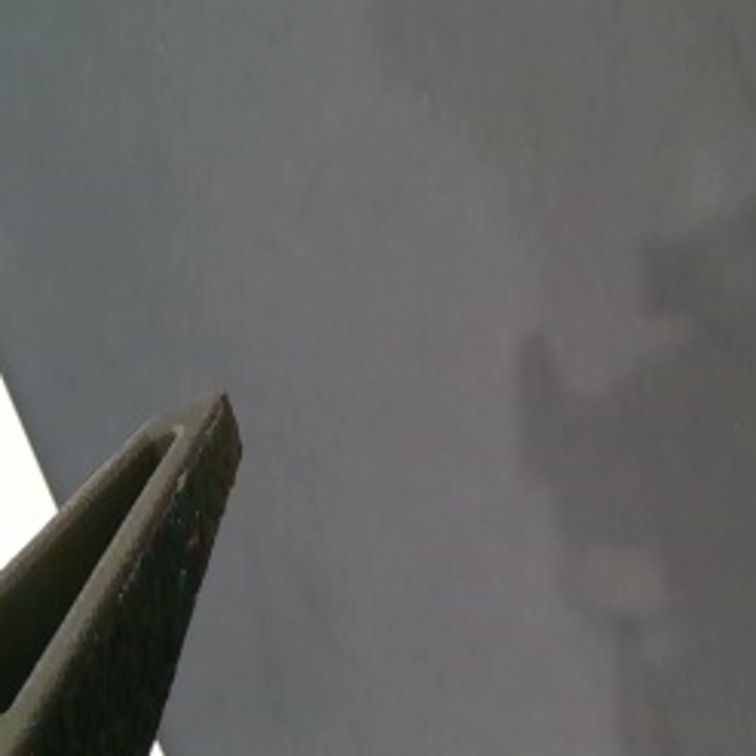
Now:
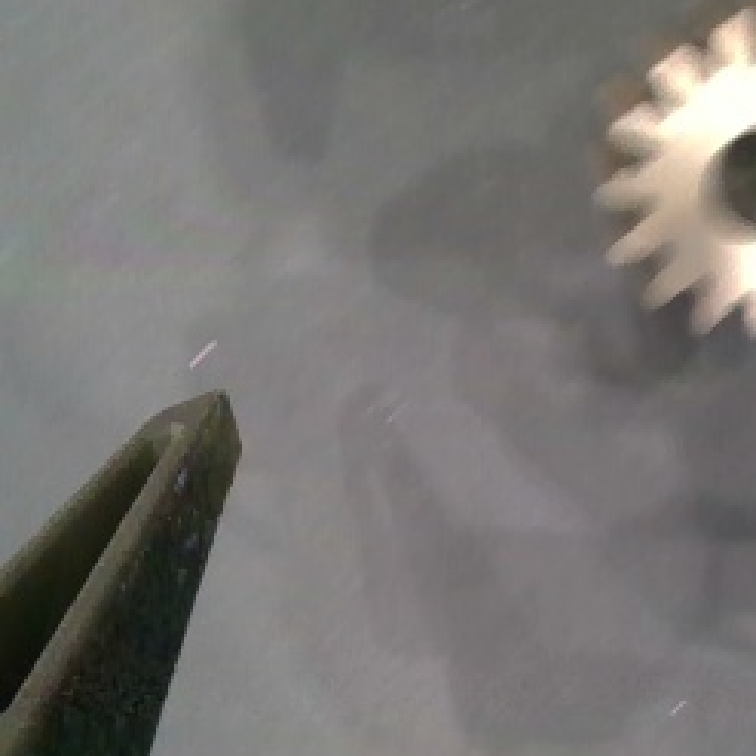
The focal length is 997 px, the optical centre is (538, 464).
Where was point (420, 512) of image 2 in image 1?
out of view
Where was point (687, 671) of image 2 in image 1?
out of view
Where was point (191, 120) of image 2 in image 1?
out of view
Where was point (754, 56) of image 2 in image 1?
out of view
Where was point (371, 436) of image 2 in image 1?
out of view
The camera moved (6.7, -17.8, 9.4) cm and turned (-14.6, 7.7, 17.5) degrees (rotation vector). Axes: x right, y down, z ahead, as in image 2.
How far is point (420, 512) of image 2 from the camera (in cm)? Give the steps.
In image 1: out of view, so can't triangulate
Estimated depth ≈ 18.5 cm
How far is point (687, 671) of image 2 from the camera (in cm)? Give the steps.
In image 1: out of view, so can't triangulate
Estimated depth ≈ 20.8 cm
